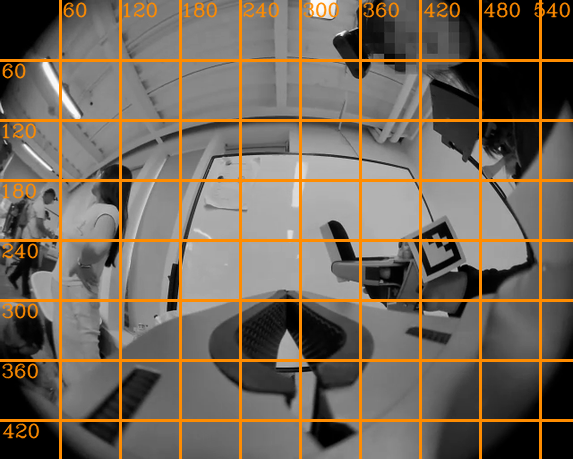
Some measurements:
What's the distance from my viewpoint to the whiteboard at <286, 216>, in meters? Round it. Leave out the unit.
0.51
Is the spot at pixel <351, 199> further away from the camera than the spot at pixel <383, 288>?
Yes
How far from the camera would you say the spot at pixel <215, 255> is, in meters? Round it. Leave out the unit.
0.44
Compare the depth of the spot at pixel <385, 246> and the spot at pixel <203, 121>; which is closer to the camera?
spot at pixel <385, 246>
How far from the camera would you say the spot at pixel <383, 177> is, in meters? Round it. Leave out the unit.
0.61
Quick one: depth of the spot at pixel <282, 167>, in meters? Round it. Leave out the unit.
0.60
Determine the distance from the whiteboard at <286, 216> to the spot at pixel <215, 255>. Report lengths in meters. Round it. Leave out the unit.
0.30
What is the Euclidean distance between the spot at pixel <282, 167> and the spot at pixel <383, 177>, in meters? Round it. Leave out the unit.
0.54
